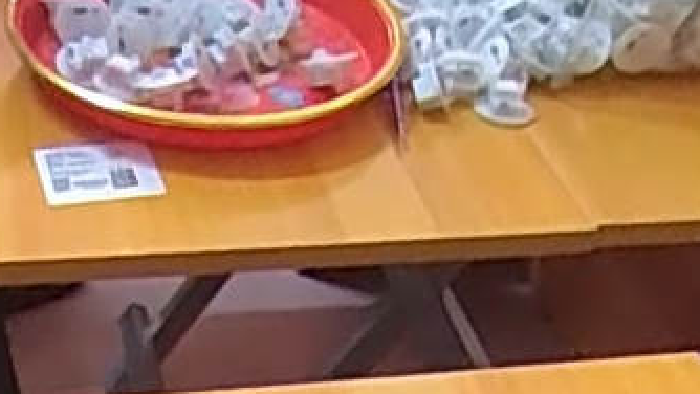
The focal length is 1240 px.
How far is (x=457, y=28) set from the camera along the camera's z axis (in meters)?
0.758

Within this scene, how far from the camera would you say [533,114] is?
731mm

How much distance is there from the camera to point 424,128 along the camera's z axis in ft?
2.329

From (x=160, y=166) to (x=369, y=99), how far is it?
127mm

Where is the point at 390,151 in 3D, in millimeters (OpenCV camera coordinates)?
(22, -25, 691)

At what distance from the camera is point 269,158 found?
647mm

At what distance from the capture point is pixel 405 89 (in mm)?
714

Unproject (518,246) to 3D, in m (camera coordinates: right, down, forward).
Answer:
(0.082, 0.024, 0.631)

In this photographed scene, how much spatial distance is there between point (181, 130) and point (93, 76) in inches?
3.38

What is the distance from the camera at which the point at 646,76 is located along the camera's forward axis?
0.772 metres

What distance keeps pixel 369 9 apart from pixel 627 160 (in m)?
0.179

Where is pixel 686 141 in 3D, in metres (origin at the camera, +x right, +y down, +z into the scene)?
(0.198, -0.033, 0.774)

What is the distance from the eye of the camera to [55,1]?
0.704m

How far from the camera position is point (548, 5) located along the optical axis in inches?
30.13

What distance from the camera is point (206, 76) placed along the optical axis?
68.4 cm

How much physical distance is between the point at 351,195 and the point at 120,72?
5.68 inches

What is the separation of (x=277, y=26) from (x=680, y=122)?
9.76 inches

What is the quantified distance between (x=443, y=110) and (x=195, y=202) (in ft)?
0.519
